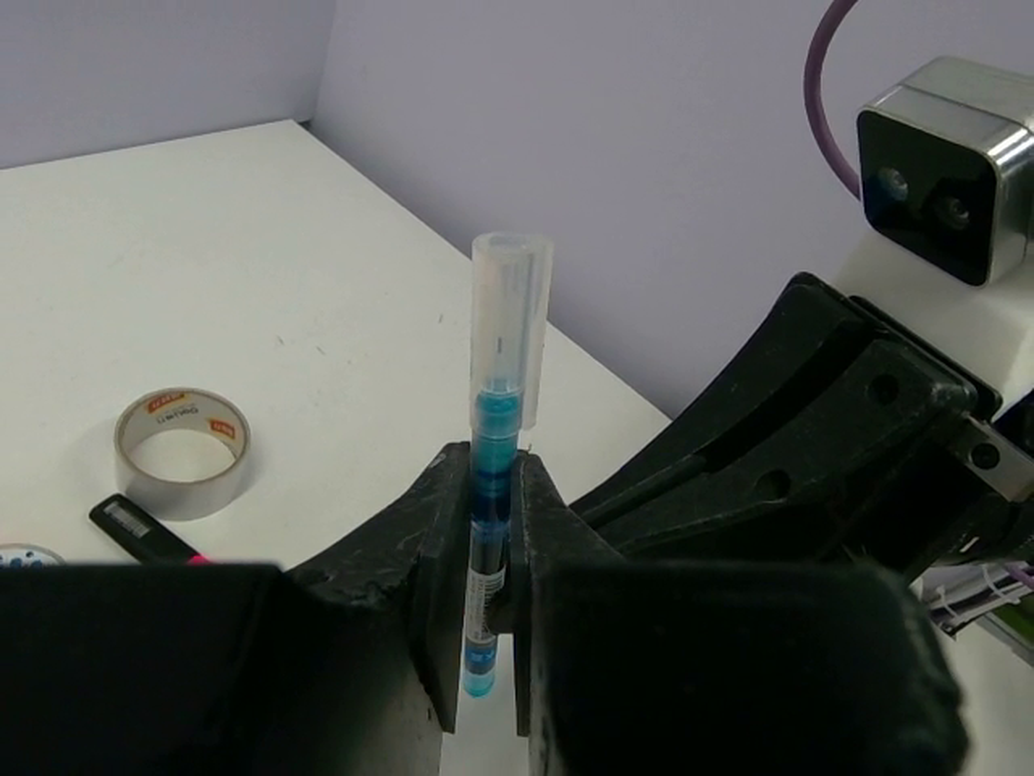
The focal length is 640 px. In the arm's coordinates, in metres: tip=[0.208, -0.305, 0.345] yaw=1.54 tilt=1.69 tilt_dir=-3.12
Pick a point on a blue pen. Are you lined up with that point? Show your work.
Blue pen: at (511, 262)
Going straight down, the gripper lands: below the image
Error right in the image ≈ -0.018 m
Error up in the image ≈ -0.001 m
Image right, in the arm's axes = (cos(yaw), sin(yaw)) = (cos(1.54), sin(1.54)) = (0.031, 1.000)
Image up, in the arm's axes = (-sin(yaw), cos(yaw)) = (-1.000, 0.031)
Move = error right × image right + error up × image up = -0.018 × (0.031, 1.000) + (-0.001) × (-1.000, 0.031) = (0.000, -0.018) m
Target = tip + move = (0.208, -0.305) + (0.000, -0.018) = (0.208, -0.323) m
Distance to move = √(0.000² + (-0.018)²) = 0.018 m
Lined up (within 0.02 m)? 0.018 < 0.02, so yes
